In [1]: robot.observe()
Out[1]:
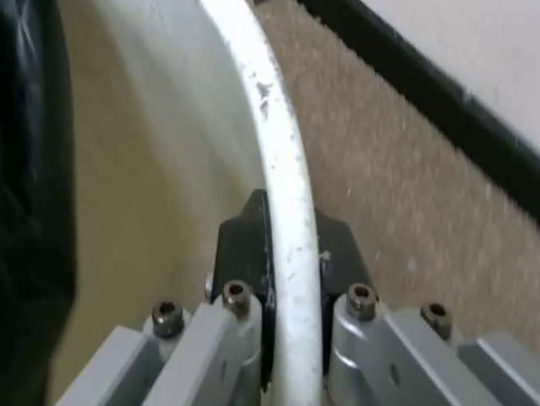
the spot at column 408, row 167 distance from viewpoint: 15.8 inches
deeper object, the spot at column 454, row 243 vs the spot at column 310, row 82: the spot at column 310, row 82
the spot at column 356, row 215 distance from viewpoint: 15.5 inches
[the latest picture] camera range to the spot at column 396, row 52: 16.3 inches
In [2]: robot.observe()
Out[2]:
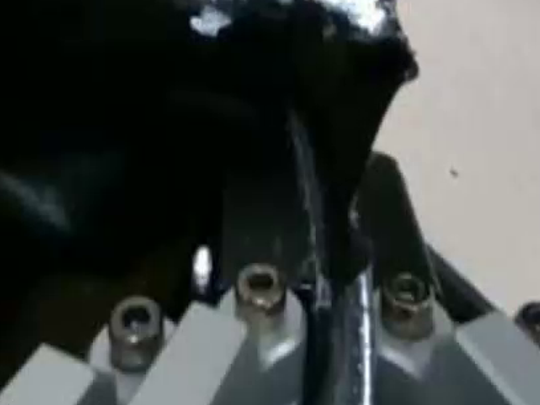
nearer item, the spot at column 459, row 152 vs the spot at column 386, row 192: the spot at column 386, row 192
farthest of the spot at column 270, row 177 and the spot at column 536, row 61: the spot at column 536, row 61
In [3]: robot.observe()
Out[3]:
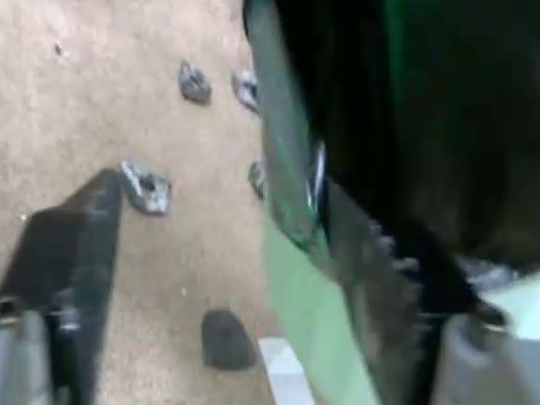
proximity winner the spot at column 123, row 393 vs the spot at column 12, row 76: the spot at column 123, row 393
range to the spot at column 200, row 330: 21.8 inches
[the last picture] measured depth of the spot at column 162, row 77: 27.9 inches
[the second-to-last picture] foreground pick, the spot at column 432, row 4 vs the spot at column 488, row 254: the spot at column 432, row 4
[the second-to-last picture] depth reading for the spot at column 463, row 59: 18.1 inches
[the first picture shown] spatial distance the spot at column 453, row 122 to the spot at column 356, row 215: 5.2 inches
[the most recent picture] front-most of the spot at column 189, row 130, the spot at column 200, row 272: the spot at column 200, row 272
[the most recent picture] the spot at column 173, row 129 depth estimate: 26.6 inches
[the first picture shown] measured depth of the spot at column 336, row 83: 17.2 inches
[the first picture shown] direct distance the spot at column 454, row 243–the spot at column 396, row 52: 6.8 inches
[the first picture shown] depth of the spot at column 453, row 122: 15.5 inches
